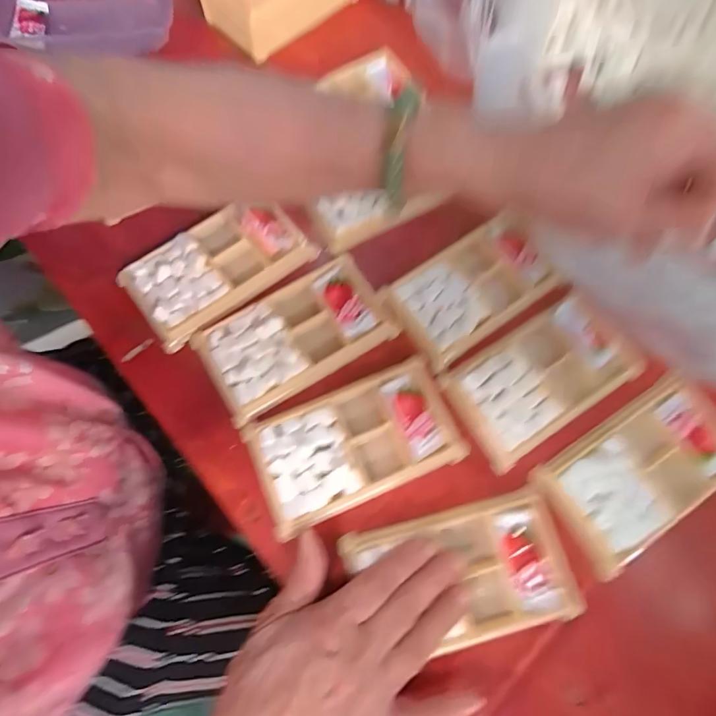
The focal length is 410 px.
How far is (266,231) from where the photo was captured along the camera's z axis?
0.323 meters

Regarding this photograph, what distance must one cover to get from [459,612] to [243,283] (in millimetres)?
267

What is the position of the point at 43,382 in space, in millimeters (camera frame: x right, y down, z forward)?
(-199, 16, 258)

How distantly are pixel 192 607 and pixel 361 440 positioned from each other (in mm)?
296

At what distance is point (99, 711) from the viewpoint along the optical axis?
0.372 meters

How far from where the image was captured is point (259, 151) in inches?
8.59

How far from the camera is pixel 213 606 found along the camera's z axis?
0.422 metres

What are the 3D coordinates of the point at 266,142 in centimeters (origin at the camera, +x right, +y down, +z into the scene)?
(-4.9, -11.4, 21.5)

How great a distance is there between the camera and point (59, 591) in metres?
0.250

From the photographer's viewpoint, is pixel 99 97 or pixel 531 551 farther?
pixel 531 551

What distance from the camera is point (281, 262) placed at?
325mm

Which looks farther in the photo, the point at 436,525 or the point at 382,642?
the point at 436,525

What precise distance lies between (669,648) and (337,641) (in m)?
0.226

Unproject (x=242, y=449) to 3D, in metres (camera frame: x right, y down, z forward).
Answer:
(-0.082, 0.065, 0.290)

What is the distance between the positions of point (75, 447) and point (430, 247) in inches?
11.76

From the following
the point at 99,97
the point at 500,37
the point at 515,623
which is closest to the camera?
the point at 99,97

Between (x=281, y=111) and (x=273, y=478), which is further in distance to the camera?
(x=273, y=478)

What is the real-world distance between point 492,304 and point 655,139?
151 millimetres

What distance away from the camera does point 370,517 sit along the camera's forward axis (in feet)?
0.911

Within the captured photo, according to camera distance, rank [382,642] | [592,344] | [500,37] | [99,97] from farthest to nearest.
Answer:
[500,37], [592,344], [382,642], [99,97]

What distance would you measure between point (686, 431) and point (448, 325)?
18.4 cm

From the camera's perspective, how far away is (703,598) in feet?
0.931

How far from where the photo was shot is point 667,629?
0.901 feet
